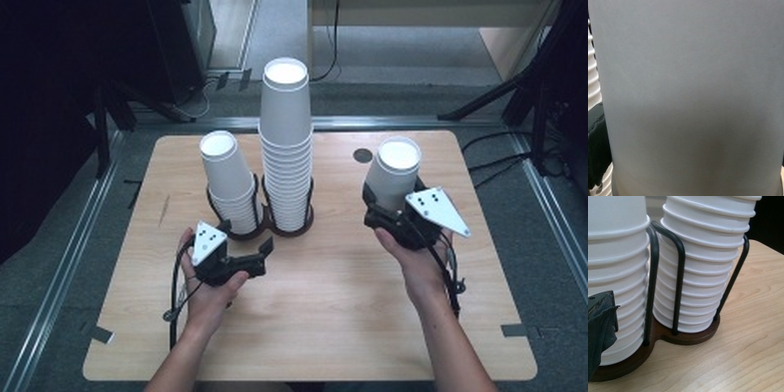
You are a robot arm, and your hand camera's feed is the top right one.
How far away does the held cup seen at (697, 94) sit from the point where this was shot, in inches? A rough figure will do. 2 in
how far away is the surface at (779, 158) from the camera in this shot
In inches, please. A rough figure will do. 3 in
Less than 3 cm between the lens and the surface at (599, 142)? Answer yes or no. no
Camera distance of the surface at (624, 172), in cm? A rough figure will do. 6 cm
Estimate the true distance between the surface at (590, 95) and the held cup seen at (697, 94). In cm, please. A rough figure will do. 18 cm
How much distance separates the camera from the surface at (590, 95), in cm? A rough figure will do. 19 cm
